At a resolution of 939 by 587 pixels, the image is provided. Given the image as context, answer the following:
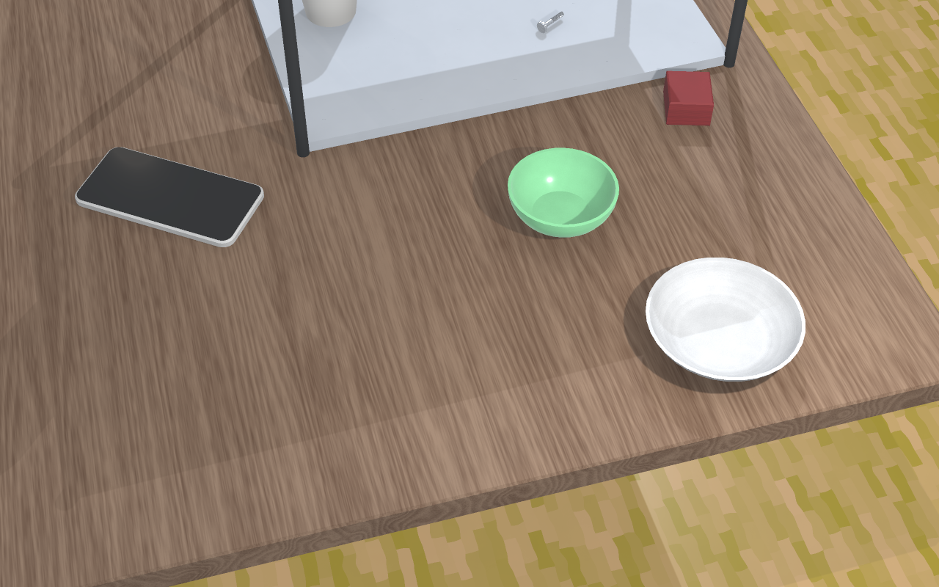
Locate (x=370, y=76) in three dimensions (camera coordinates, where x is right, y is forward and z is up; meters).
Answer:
(-0.097, 1.314, 0.212)

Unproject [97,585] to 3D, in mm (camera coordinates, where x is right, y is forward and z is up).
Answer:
(-269, 972, -212)

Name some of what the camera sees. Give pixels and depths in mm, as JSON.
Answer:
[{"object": "bolt", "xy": [544, 26], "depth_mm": 1350}, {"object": "bowl", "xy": [725, 319], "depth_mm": 1129}]

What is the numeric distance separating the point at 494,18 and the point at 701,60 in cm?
21.5

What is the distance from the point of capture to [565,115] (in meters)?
1.297

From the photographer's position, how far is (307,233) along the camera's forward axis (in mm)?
1194

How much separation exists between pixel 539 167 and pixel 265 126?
27.0 cm

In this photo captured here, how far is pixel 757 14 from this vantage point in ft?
7.758

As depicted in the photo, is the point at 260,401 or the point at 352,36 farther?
the point at 352,36

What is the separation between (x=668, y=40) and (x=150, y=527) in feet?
2.318

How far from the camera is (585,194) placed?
121.9cm

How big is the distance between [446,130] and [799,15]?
4.203 feet

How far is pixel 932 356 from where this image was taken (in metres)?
1.110

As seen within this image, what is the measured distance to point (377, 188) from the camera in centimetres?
123.2

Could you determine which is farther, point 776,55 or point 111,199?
point 776,55

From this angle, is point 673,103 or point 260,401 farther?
point 673,103

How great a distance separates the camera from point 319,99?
129.2 centimetres

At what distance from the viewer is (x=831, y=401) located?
1.080m
